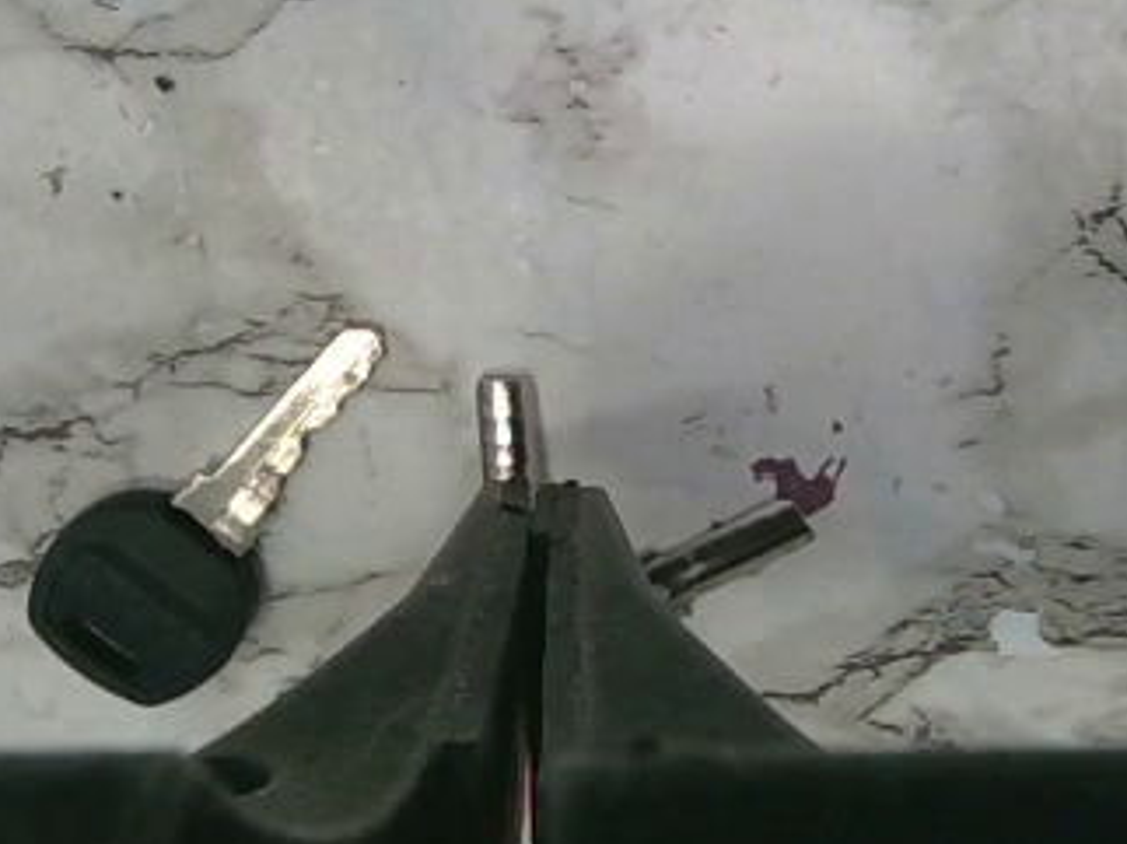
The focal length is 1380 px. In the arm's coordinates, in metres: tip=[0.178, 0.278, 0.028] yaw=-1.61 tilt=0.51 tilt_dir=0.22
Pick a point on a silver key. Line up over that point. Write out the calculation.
Silver key: pixel (225, 499)
Going straight down, the gripper lands at: (576, 456)
Error right in the image ≈ -0.044 m
Error up in the image ≈ -0.007 m
Image right, in the arm's axes = (cos(yaw), sin(yaw)) = (cos(-1.61), sin(-1.61)) = (-0.039, -0.999)
Image up, in the arm's axes = (-sin(yaw), cos(yaw)) = (0.999, -0.039)
Move = error right × image right + error up × image up = -0.044 × (-0.039, -0.999) + (-0.007) × (0.999, -0.039) = (-0.005, 0.044) m
New position = tip + move = (0.178, 0.278) + (-0.005, 0.044) = (0.173, 0.322) m
Distance to move = √((-0.005)² + 0.044²) = 0.044 m
Lined up before moving (within 0.02 m)? 0.044 ≥ 0.02, so no
